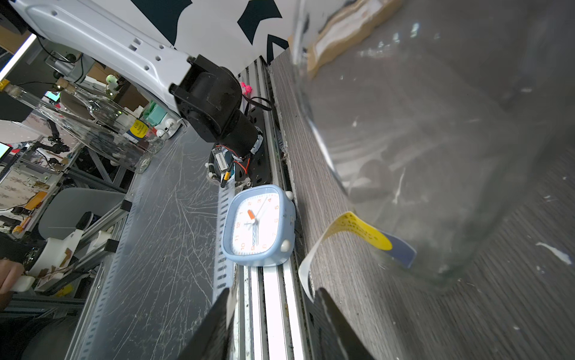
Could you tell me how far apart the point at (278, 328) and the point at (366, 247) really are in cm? 11.9
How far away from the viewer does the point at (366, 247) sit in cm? 19.8
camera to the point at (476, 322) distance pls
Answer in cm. 13.8
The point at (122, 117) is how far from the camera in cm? 61.2
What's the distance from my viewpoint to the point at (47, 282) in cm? 61.1
